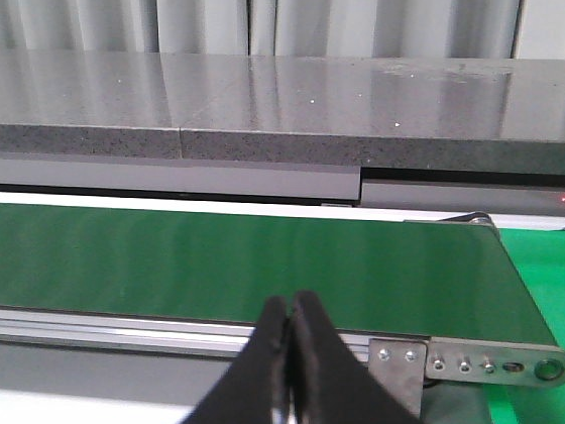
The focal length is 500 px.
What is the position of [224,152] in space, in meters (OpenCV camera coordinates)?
(-0.070, -0.072, 0.602)

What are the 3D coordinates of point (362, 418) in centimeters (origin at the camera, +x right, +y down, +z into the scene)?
(1.1, 2.8, 6.8)

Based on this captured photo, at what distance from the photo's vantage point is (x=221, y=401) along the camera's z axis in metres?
0.07

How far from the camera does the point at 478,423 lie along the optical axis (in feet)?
1.08

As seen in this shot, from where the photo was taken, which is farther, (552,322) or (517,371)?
(552,322)

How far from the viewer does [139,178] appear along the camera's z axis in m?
0.64

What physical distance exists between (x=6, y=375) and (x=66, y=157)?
0.34 m

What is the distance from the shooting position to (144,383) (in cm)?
36.4

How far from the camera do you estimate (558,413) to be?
0.33 metres

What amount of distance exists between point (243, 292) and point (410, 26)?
39.10 inches

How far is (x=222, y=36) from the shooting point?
1179mm

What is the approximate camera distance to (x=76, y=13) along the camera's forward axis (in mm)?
1217

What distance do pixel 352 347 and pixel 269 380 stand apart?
0.24m

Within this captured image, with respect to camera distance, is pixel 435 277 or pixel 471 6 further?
pixel 471 6

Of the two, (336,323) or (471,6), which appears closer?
(336,323)

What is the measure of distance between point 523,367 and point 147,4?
1.16 metres

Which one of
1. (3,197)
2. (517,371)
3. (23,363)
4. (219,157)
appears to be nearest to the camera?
(517,371)

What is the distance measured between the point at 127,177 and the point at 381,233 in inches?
14.49

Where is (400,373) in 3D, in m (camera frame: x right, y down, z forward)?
(0.071, 0.098, 0.306)

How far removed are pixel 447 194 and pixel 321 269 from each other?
302 millimetres

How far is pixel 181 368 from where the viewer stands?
0.38 meters

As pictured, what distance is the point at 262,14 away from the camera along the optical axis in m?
1.14

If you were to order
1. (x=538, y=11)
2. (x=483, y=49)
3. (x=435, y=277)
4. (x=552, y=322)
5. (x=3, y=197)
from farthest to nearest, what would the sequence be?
1. (x=483, y=49)
2. (x=538, y=11)
3. (x=3, y=197)
4. (x=552, y=322)
5. (x=435, y=277)
